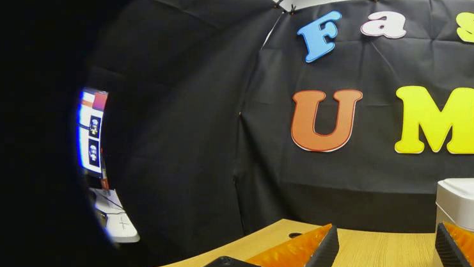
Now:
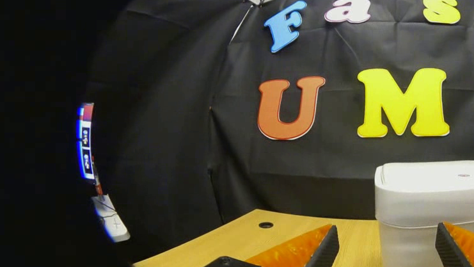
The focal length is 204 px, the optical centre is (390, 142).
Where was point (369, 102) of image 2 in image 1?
[407, 118]
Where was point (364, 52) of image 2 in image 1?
[402, 69]
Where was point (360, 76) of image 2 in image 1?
[398, 92]
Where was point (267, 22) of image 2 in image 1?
[300, 31]
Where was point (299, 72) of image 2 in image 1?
[335, 84]
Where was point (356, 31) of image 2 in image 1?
[393, 46]
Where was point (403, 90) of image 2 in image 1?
[440, 108]
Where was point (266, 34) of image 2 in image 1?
[300, 42]
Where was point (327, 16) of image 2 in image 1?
[363, 29]
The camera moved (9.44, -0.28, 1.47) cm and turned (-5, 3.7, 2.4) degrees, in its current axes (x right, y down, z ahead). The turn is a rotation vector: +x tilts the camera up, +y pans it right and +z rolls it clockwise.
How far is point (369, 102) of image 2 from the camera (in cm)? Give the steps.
In image 1: (407, 118)
Lens distortion: too large to triangulate
Depth ≈ 80.0 cm
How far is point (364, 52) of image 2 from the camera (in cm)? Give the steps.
In image 1: (402, 69)
Lens distortion: too large to triangulate
Depth ≈ 80.7 cm
